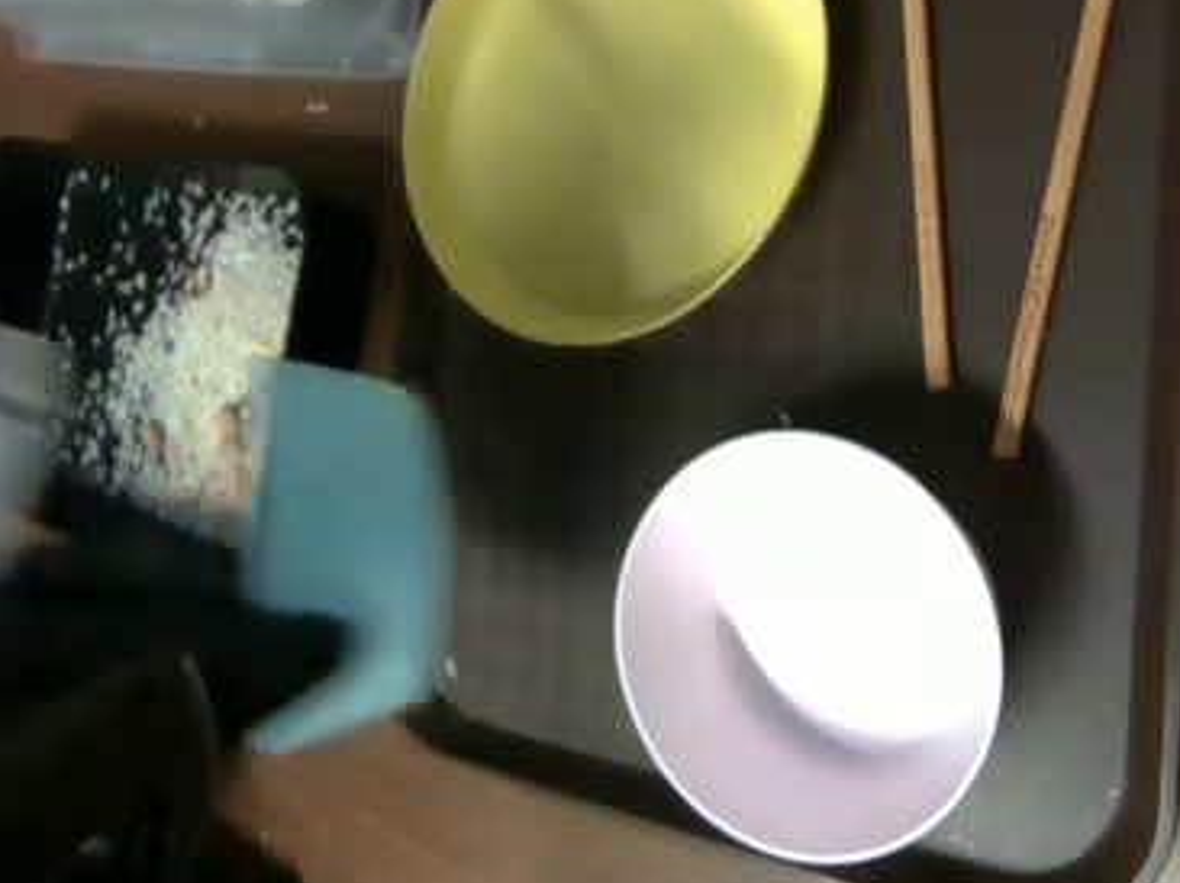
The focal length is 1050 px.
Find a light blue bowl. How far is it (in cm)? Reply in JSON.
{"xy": [346, 549], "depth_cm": 27.7}
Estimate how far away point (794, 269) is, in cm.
35.3
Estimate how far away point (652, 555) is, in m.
0.323
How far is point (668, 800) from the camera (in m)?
0.360
